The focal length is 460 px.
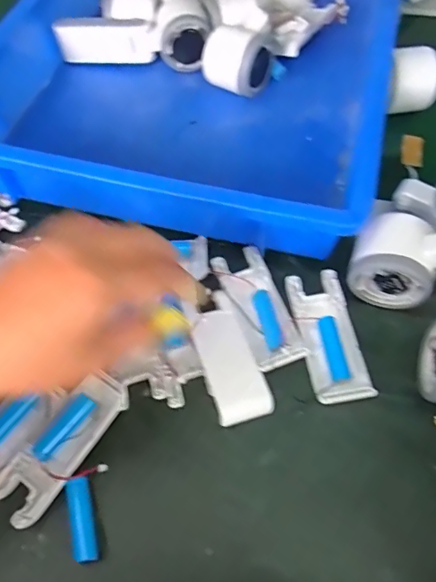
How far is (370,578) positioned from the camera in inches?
11.36

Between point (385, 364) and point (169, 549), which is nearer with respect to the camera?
point (169, 549)

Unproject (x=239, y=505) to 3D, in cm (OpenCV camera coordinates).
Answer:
(1.5, 14.5, 31.3)

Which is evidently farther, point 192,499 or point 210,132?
point 210,132

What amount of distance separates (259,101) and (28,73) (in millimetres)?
239

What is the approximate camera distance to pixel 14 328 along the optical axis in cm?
22.7

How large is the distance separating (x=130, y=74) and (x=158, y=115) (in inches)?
2.75

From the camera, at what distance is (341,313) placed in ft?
1.20

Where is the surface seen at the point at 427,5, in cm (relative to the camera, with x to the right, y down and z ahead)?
(25.6, -34.9, 56.9)

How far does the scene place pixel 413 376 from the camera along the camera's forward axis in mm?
341

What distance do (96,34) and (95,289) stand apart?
15.14 inches

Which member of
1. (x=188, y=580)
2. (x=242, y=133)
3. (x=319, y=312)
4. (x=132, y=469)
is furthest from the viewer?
(x=242, y=133)

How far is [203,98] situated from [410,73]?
0.672 ft

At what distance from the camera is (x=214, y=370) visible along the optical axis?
0.34 meters

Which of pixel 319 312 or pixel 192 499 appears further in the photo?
pixel 319 312

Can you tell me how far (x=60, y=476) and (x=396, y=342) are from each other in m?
0.26

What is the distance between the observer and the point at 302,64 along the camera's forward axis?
0.50 metres

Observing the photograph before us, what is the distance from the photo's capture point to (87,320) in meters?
0.23

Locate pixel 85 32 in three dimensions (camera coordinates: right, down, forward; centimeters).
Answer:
(-14.1, -27.4, 49.5)

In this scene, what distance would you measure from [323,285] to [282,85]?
0.24m

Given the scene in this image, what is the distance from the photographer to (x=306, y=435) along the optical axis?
0.33 meters

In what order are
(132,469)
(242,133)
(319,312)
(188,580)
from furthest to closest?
(242,133), (319,312), (132,469), (188,580)

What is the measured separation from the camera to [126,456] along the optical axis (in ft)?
1.08
